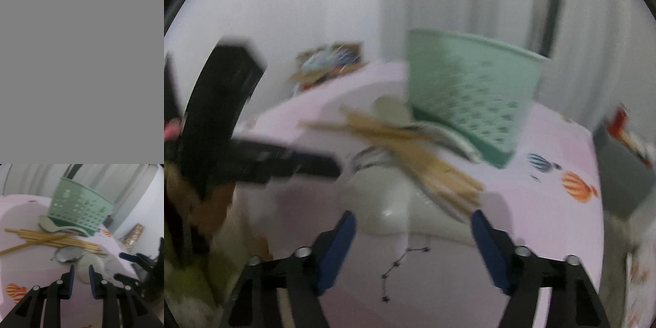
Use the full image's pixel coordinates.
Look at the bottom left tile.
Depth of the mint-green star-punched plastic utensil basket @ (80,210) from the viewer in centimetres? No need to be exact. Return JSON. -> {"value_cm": 20}
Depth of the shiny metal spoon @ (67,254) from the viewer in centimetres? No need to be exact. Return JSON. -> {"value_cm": 17}
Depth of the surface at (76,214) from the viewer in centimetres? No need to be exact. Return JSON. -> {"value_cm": 21}
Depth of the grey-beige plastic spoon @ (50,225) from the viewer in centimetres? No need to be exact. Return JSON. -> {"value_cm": 19}
